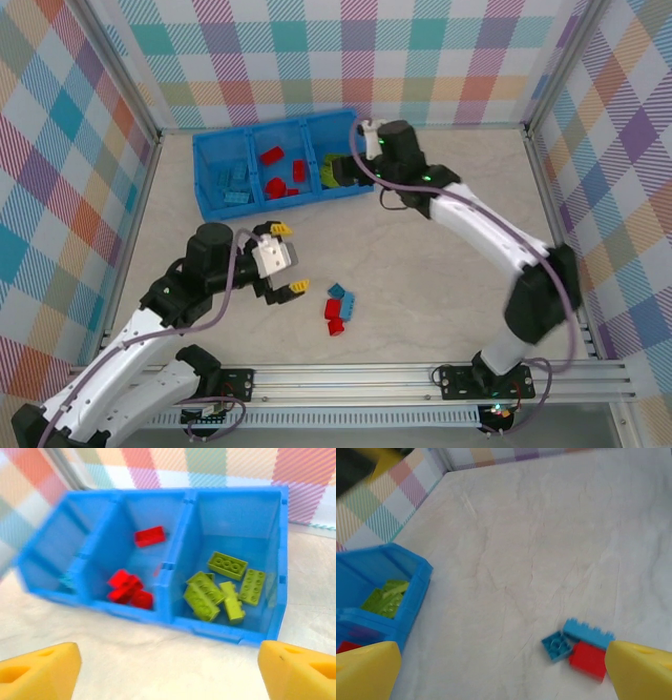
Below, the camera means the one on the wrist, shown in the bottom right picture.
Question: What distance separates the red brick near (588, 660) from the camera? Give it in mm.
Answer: 250 millimeters

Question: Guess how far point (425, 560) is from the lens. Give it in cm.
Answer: 43.1 centimeters

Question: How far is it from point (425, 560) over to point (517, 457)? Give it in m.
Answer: 0.556 meters

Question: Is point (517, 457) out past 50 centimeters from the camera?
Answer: yes

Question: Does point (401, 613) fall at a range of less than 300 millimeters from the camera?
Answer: no

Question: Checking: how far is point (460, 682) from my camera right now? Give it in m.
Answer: 0.315 meters

